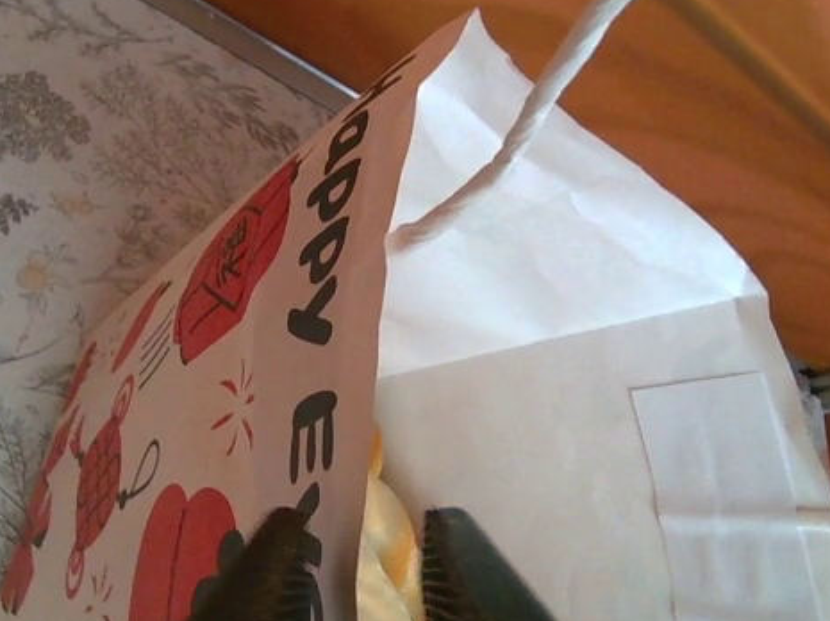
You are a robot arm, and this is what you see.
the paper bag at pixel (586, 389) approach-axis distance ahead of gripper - 139 millimeters
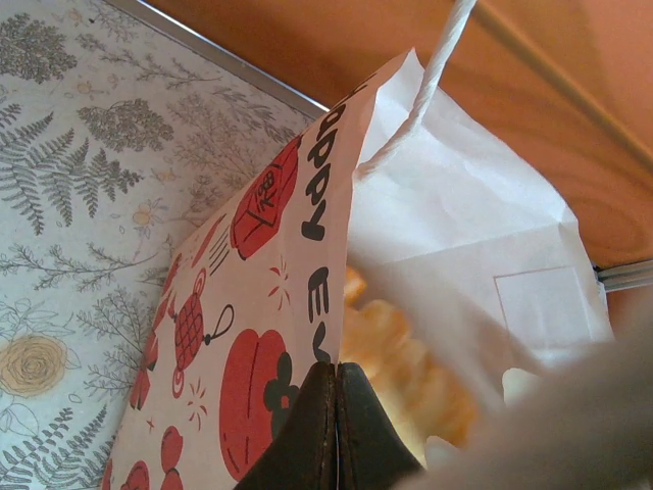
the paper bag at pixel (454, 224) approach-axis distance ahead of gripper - 133 millimeters
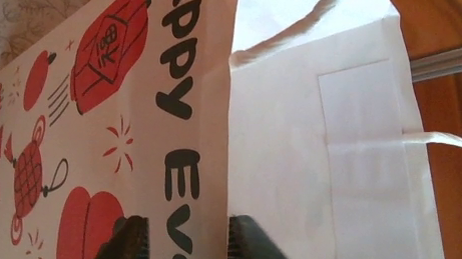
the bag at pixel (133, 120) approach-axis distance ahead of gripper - 46 millimeters
